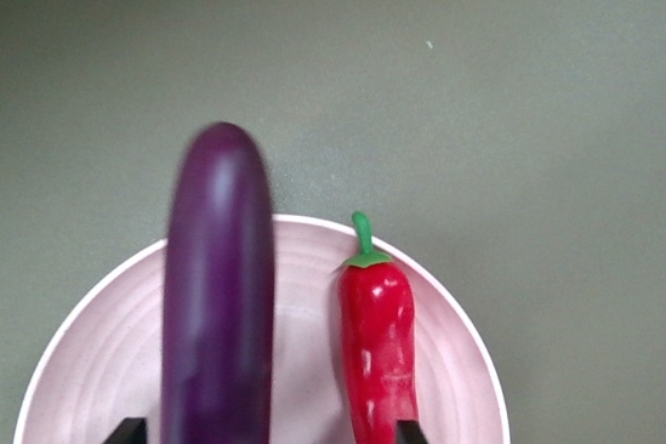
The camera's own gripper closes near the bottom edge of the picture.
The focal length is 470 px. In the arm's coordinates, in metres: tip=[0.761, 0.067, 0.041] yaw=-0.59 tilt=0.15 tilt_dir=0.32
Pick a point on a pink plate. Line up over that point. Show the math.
Pink plate: pixel (97, 374)
Spot straight below the gripper: (272, 423)
Offset right in the image ~ -0.072 m
Offset up in the image ~ 0.016 m
Image right, in the arm's axes = (cos(yaw), sin(yaw)) = (cos(-0.59), sin(-0.59)) = (0.831, -0.556)
Image up, in the arm's axes = (-sin(yaw), cos(yaw)) = (0.556, 0.831)
Move = offset right * image right + offset up * image up = -0.072 * (0.831, -0.556) + 0.016 * (0.556, 0.831) = (-0.051, 0.053) m
New position = tip + move = (0.761, 0.067) + (-0.051, 0.053) = (0.710, 0.120) m
Length of the move = sqrt((-0.051)**2 + 0.053**2) = 0.074 m
Lined up to begin with (within 0.02 m)? 0.074 >= 0.02, so no
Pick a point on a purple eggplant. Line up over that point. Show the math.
Purple eggplant: pixel (218, 283)
Spot straight below the gripper: (272, 423)
Offset right in the image ~ -0.018 m
Offset up in the image ~ 0.053 m
Image right, in the arm's axes = (cos(yaw), sin(yaw)) = (cos(-0.59), sin(-0.59)) = (0.831, -0.556)
Image up, in the arm's axes = (-sin(yaw), cos(yaw)) = (0.556, 0.831)
Move = offset right * image right + offset up * image up = -0.018 * (0.831, -0.556) + 0.053 * (0.556, 0.831) = (0.015, 0.054) m
New position = tip + move = (0.761, 0.067) + (0.015, 0.054) = (0.776, 0.121) m
Length of the move = sqrt(0.015**2 + 0.054**2) = 0.056 m
Lined up to begin with (within 0.02 m)? 0.056 >= 0.02, so no
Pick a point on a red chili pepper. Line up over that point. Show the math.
Red chili pepper: pixel (375, 291)
Spot straight below the gripper: (272, 423)
Offset right in the image ~ 0.042 m
Offset up in the image ~ 0.047 m
Image right, in the arm's axes = (cos(yaw), sin(yaw)) = (cos(-0.59), sin(-0.59)) = (0.831, -0.556)
Image up, in the arm's axes = (-sin(yaw), cos(yaw)) = (0.556, 0.831)
Move = offset right * image right + offset up * image up = 0.042 * (0.831, -0.556) + 0.047 * (0.556, 0.831) = (0.061, 0.016) m
New position = tip + move = (0.761, 0.067) + (0.061, 0.016) = (0.822, 0.083) m
Length of the move = sqrt(0.061**2 + 0.016**2) = 0.063 m
Lined up to begin with (within 0.02 m)? 0.063 >= 0.02, so no
